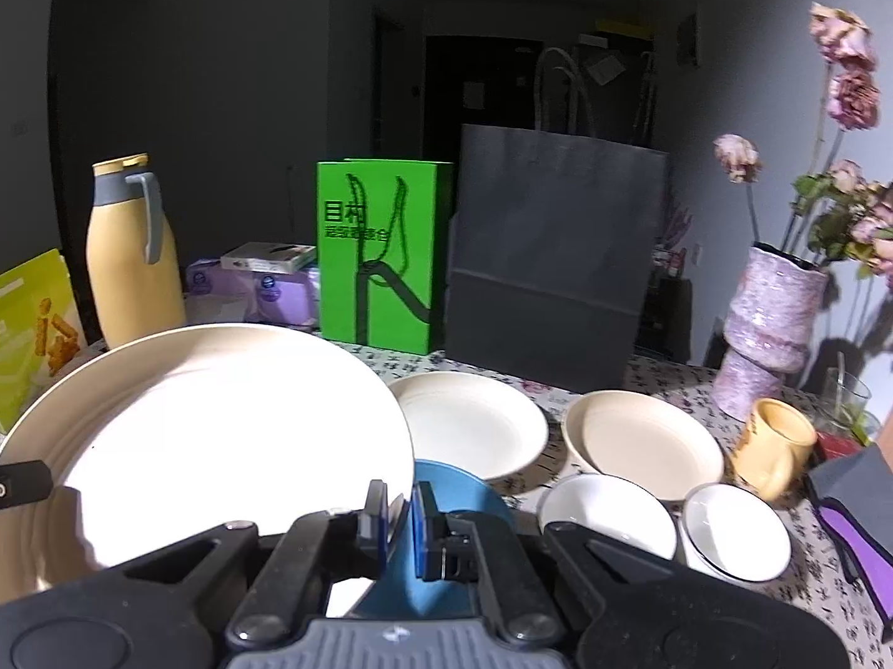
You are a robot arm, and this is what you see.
Any idea how far the large plate seen at (179,434) is from the green paper bag seen at (381,211)?
In the real scene, the large plate seen at (179,434) and the green paper bag seen at (381,211) are separated by 50.6 cm, point to point.
From this photo, how wide is the green paper bag seen at (381,211)?
Measured across, the green paper bag seen at (381,211) comes to 19.4 cm.
